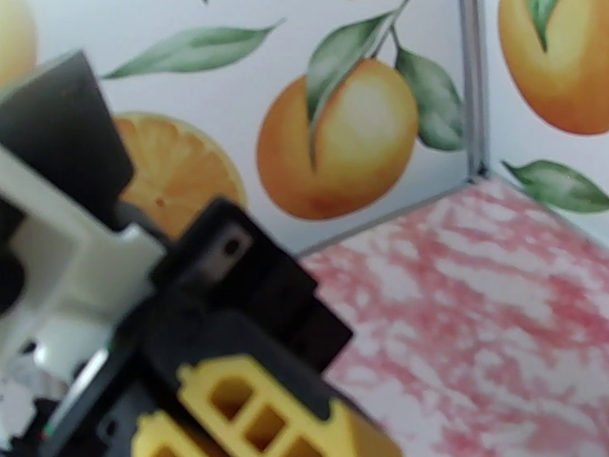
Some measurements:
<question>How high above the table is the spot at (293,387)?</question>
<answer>387 millimeters</answer>
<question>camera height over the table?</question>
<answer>481 millimeters</answer>
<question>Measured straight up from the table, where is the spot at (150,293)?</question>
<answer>385 millimeters</answer>
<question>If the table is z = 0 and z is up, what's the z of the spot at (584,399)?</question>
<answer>0 millimeters</answer>
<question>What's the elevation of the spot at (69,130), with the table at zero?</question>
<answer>428 millimeters</answer>
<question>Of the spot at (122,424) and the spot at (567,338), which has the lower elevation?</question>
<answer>the spot at (567,338)</answer>
